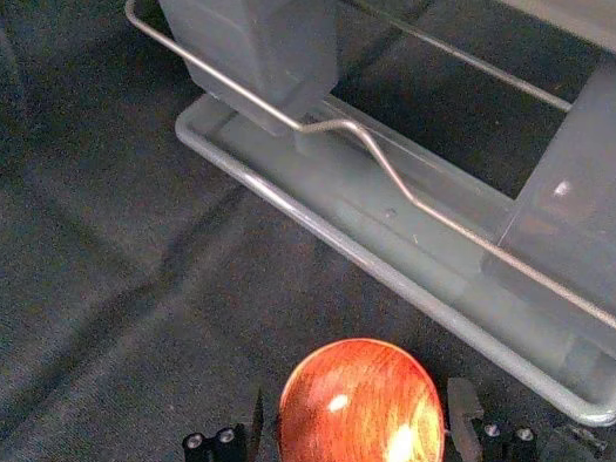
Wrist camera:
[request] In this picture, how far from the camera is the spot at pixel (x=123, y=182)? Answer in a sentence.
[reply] The spot at pixel (x=123, y=182) appears at a camera distance of 246 millimetres.
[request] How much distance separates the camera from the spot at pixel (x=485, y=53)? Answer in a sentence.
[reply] The depth of the spot at pixel (x=485, y=53) is 269 millimetres.
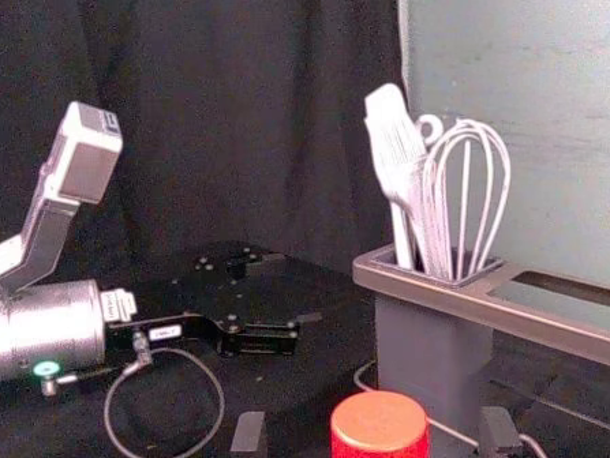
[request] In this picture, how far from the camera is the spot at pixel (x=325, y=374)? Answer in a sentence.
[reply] The spot at pixel (x=325, y=374) appears at a camera distance of 492 millimetres.
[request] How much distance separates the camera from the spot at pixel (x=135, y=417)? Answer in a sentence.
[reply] The depth of the spot at pixel (x=135, y=417) is 450 millimetres.
